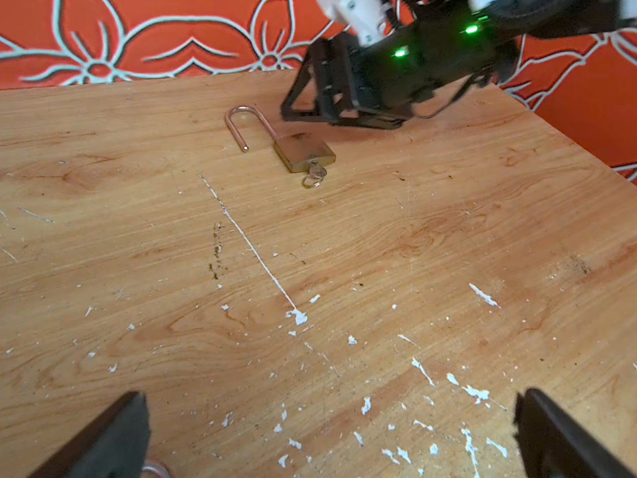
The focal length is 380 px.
In the left-right direction, the key near (314,170) is displaced from the claw by 1.3cm to the left.
Along the gripper's pointing direction, the key near (314,170) lies ahead of the fingertips by 31.9cm.
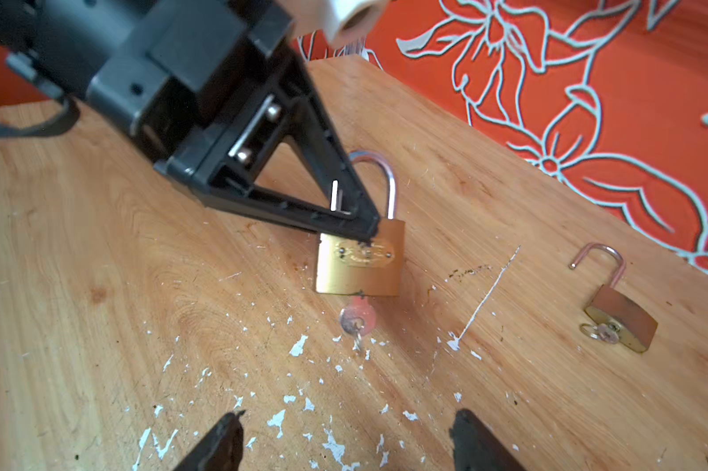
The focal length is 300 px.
In the left-right direction, the padlock near (360,271) is displaced from the claw by 0.8cm to the right.
Along the gripper's pointing direction, the padlock near (360,271) lies ahead of the fingertips by 7.0cm.
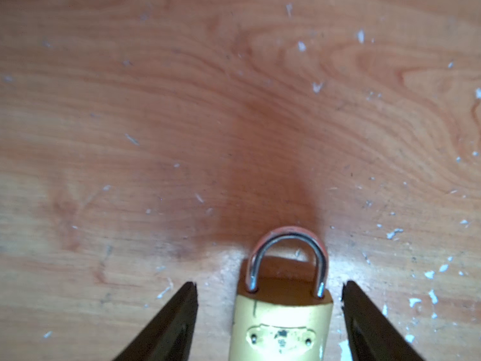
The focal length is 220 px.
In the left-right direction, the small brass padlock near (281,328) is displaced from the claw by 0.7cm to the right.
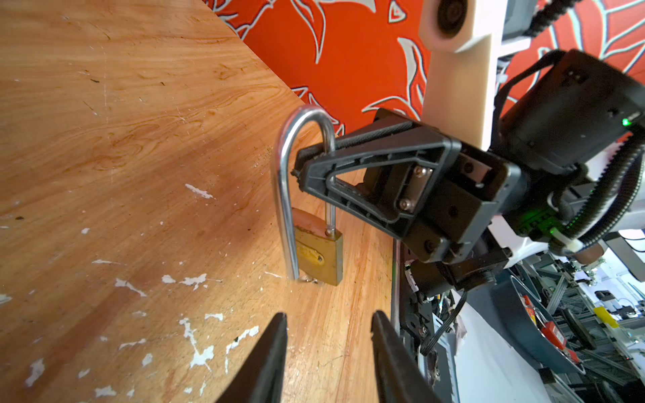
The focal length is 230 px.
In the left-right direction, the brass padlock near (319,256) is displaced from the claw by 0.4cm to the left.
